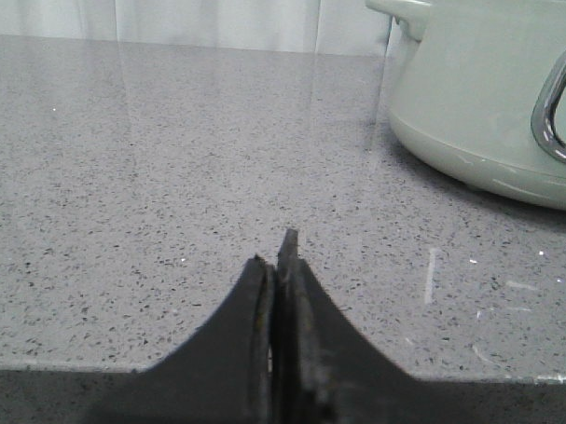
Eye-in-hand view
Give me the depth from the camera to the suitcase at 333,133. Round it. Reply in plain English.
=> I can't spot any suitcase.
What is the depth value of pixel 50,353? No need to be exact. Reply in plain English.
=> Around 186 mm.
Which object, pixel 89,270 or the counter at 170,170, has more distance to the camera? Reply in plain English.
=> The counter at 170,170 is further.
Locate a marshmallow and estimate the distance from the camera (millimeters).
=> I don't see the marshmallow anywhere in the frame.
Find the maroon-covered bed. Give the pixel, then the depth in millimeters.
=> The camera can't see the maroon-covered bed from here.
